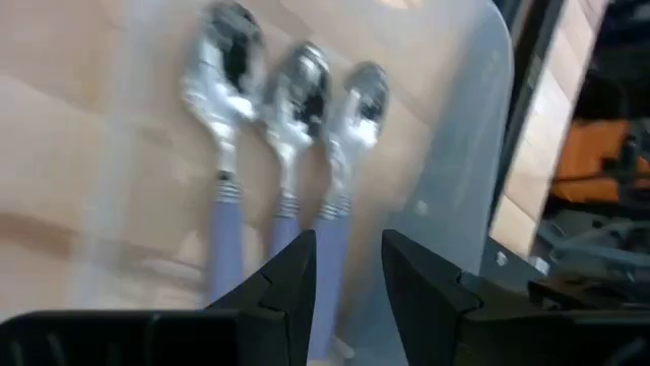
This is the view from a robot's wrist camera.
Q1. Say the iridescent spoon at <224, 77> is blown rightward. Does it drift toward the middle or the edge of the image?
A1. The middle

Q2. A person stands in front of the camera, facing it. Which of their hands, right or left, is nearer to the iridescent spoon at <224, 77>?
A2. Right

